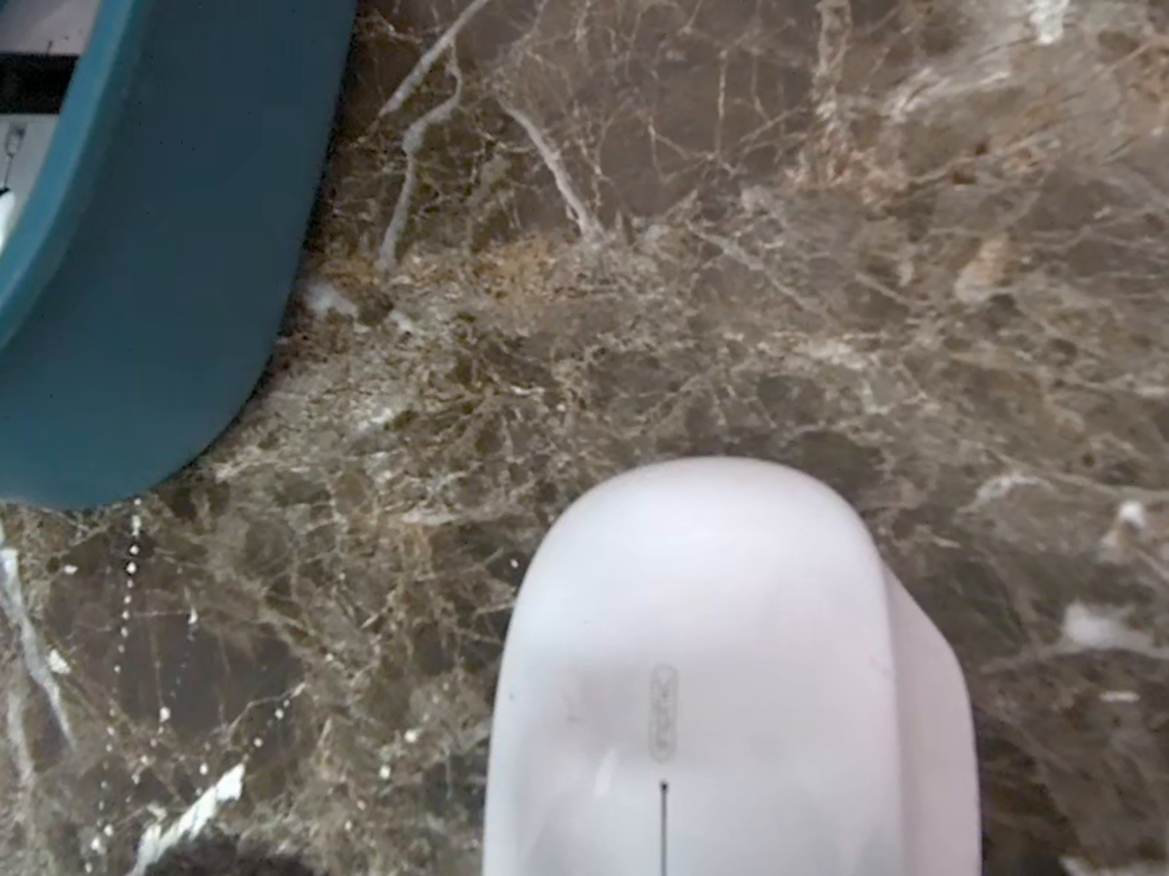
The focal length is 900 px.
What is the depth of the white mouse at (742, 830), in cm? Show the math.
Physical size ~ 6.6 cm
Edge pixels: (485, 830), (977, 830)
Size in the image = 977 - 485 = 492 px
Depth = focal length * physical size / size in the image = 900 * 6.6 / 492 = 12.1 cm
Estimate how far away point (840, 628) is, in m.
0.118
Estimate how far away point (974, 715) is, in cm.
13.5
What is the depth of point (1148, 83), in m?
0.155
